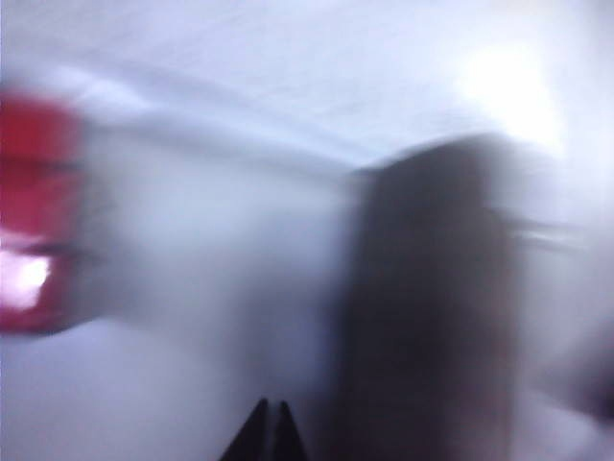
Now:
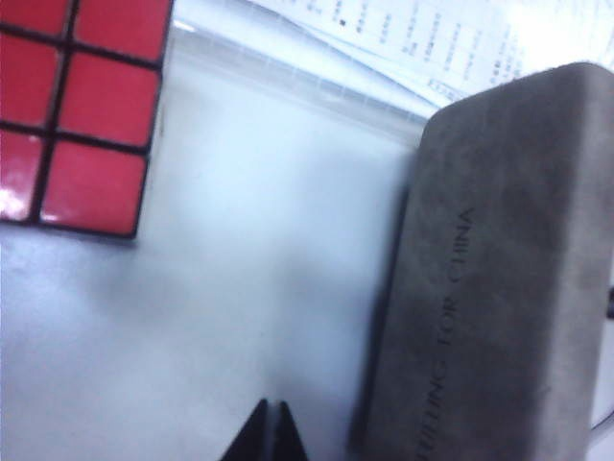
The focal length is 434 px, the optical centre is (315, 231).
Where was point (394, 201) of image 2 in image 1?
[342, 252]
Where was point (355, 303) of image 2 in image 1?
[307, 357]
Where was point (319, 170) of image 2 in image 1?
[265, 228]
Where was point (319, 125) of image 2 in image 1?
[262, 185]
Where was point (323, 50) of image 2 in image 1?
[261, 115]
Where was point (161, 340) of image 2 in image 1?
[110, 410]
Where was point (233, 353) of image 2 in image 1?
[184, 418]
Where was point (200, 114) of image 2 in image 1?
[142, 186]
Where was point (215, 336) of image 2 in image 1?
[165, 402]
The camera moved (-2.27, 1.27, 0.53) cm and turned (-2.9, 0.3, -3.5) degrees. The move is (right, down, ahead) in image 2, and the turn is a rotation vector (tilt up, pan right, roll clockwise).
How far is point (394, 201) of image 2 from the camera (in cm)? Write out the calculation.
In image 1: (342, 252)
Lens distortion: small
Without the rotation = (342, 252) rotated by (2.9, -0.3, 3.5) degrees = (339, 232)
Parallax in x = 339 − 394 = -55 px
Pixels from centre = 339 − 315 = 24 px
Depth = (focal length × move right − pixels from centre × move ahead) ÷ parallax = (434 × (-2.27) − 24 × 0.53) ÷ (-55) = (-985.18 − 12.72) ÷ (-55) = -997.9 ÷ (-55) = 18.1 cm
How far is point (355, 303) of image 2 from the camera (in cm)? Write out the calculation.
In image 1: (307, 357)
Lens distortion: small
Without the rotation = (307, 357) rotated by (2.9, -0.3, 3.5) degrees = (298, 333)
Parallax in x = 298 − 355 = -57 px
Pixels from centre = 298 − 315 = -17 px
Depth = (focal length × move right − pixels from centre × move ahead) ÷ parallax = (434 × (-2.27) − (-17) × 0.53) ÷ (-57) = (-985.18 − (-9.01)) ÷ (-57) = -976.17 ÷ (-57) = 17.1 cm
